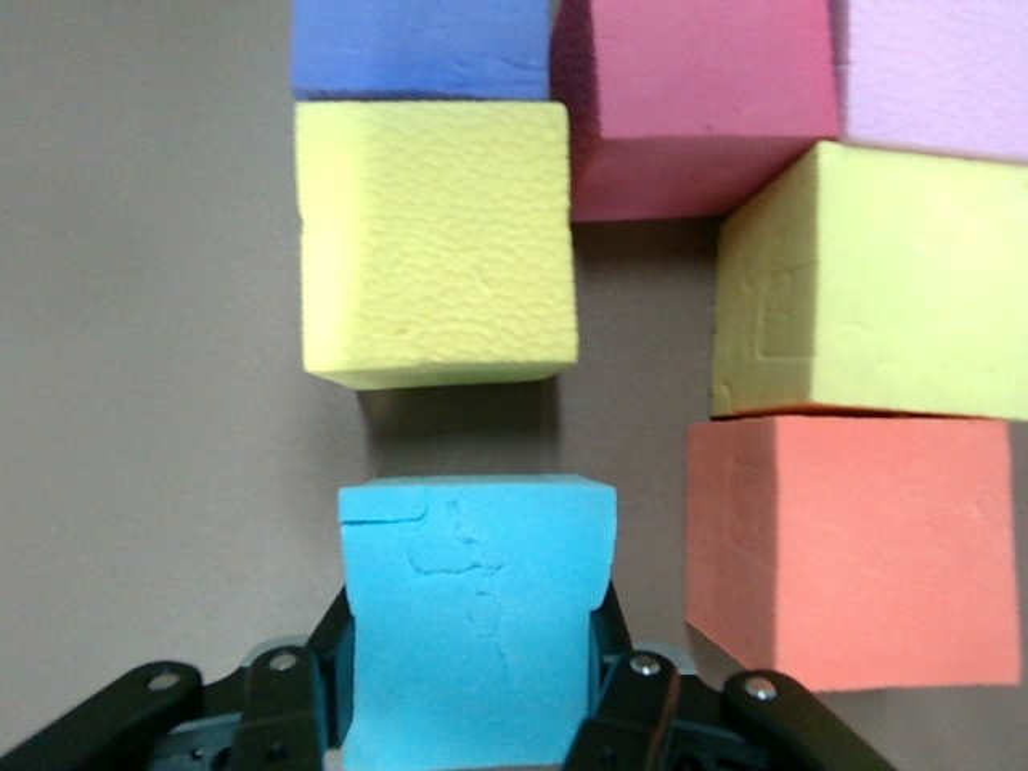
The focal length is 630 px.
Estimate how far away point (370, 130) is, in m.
0.136
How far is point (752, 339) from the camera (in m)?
0.177
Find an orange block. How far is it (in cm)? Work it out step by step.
Location: (852, 546)
Endpoints: (852, 418), (852, 689)
Apparent span = 689 - 418 = 271 px
Actual span ~ 6.2 cm
Depth = focal length * actual span / apparent span = 630 * 6.2 / 271 = 14.4 cm
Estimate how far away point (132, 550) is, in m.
0.184
